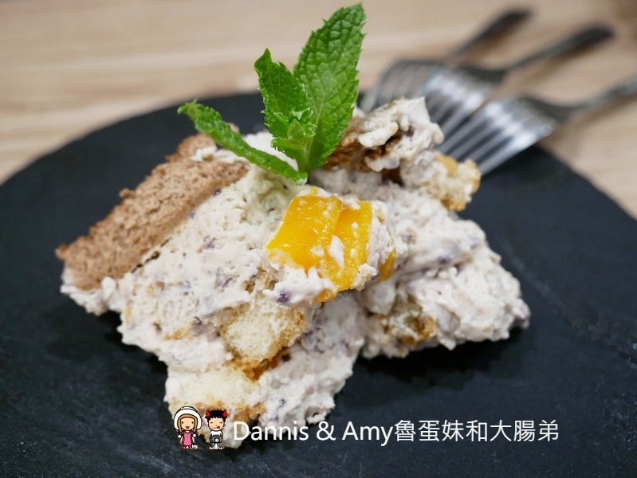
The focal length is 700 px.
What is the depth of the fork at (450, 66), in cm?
35.2
